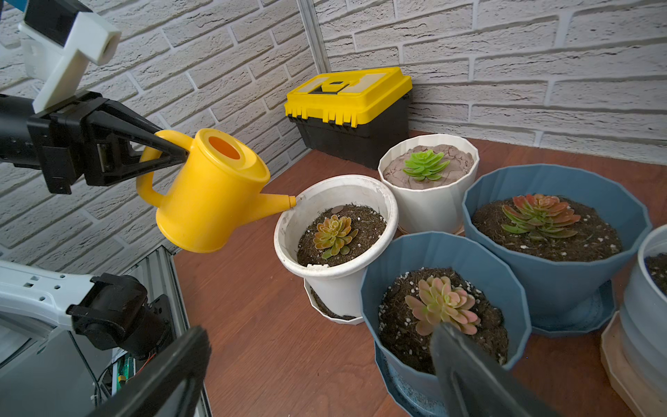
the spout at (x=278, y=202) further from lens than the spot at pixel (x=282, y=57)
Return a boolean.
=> False
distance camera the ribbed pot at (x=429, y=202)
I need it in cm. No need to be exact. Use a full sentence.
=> Seen from the camera, the ribbed pot at (x=429, y=202) lies at a depth of 33 cm.
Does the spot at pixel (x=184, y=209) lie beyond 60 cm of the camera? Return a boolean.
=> False
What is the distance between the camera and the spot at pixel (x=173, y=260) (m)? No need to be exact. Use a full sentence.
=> From where the picture was taken, the spot at pixel (x=173, y=260) is about 0.64 m away.
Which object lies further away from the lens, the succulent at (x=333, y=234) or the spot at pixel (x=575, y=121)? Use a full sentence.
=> Of the pair the succulent at (x=333, y=234) and the spot at pixel (x=575, y=121), the one farther out is the spot at pixel (x=575, y=121).
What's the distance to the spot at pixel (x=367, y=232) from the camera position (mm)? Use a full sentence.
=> The camera sees the spot at pixel (x=367, y=232) at a depth of 325 mm.
